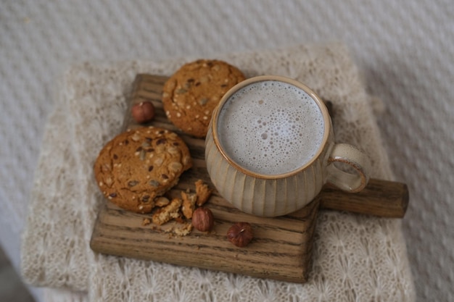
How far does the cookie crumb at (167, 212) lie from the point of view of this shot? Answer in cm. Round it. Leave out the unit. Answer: 71
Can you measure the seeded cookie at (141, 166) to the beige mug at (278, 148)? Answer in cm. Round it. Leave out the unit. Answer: 12
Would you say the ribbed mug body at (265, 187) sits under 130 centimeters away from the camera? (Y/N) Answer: Y
